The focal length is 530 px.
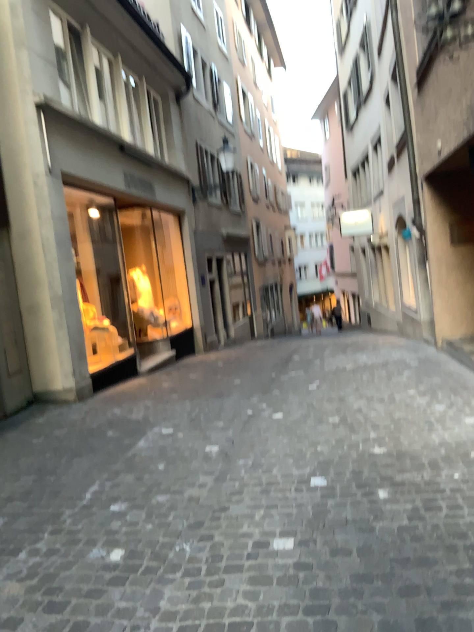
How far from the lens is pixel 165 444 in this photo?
429 cm

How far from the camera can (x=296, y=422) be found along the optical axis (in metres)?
4.57

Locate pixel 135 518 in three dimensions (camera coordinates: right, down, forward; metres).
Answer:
(-0.57, 1.19, 3.00)

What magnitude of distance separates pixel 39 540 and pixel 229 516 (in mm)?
1023

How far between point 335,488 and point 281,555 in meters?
0.73

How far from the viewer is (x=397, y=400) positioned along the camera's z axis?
4.79 meters

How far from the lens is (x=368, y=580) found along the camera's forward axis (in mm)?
2172

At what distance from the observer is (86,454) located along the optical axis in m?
4.16

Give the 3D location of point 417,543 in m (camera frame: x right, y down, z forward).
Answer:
(0.82, 1.05, 2.38)

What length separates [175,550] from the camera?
2623 mm

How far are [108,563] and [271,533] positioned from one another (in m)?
0.81

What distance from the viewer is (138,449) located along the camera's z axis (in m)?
4.20

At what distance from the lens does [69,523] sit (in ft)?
9.84

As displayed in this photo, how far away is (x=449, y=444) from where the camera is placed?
355 centimetres

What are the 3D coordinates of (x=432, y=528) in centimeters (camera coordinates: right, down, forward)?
(92, 103, 249)
